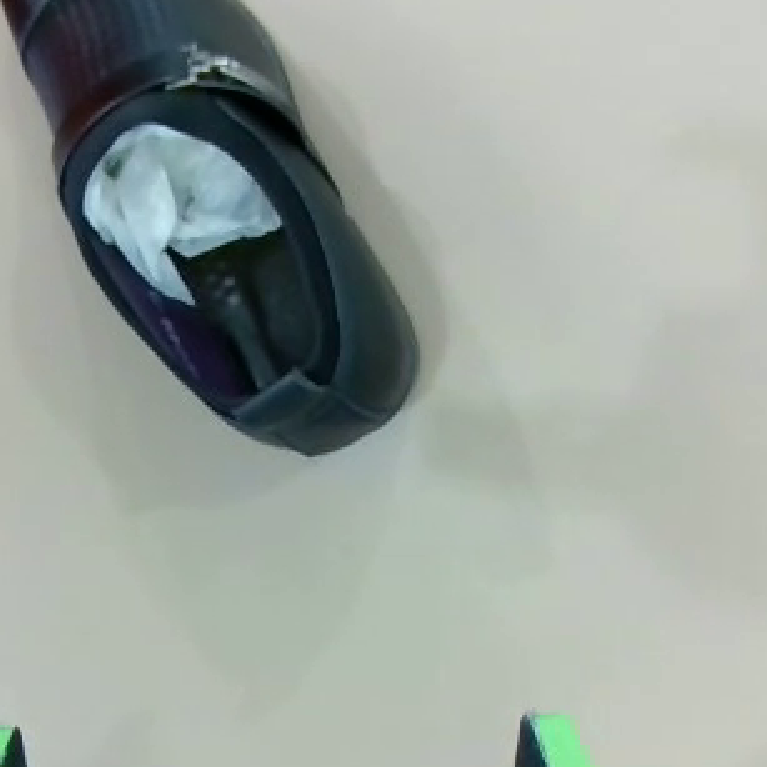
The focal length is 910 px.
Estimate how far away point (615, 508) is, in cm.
32.9
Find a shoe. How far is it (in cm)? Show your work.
Position in the image: (213, 241)
Endpoints: (78, 233), (301, 122)
Apparent size = sqrt((301 - 78)^2 + (233 - 122)^2) = 249 px
Actual size ≈ 8.6 cm
Depth = focal length * actual size / apparent size = 910 * 8.6 / 249 = 31.4 cm
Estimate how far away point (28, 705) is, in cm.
44.2
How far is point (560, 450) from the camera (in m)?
0.333
